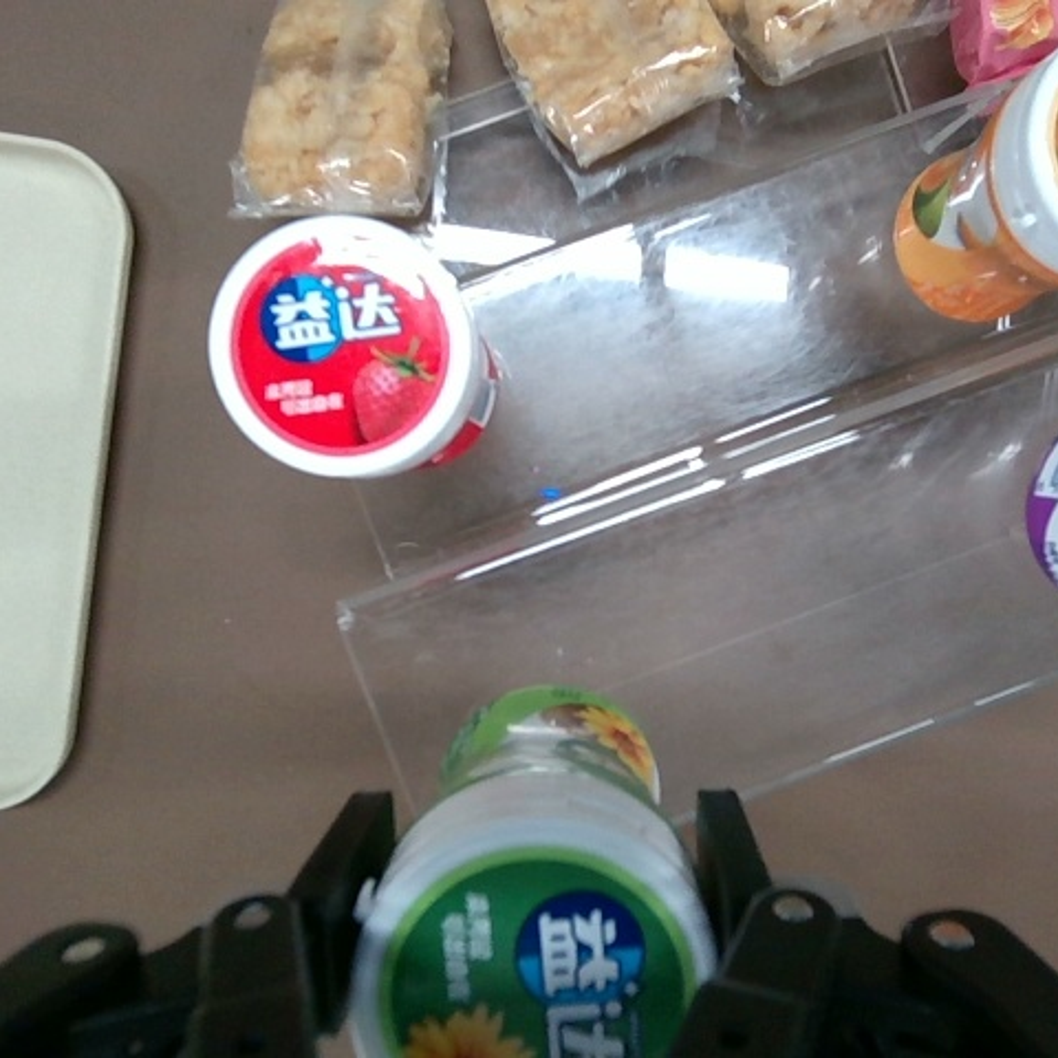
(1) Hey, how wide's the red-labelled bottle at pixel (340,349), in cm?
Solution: Around 5.5 cm, I'd say.
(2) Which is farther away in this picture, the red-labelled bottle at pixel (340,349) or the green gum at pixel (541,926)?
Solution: The red-labelled bottle is farther.
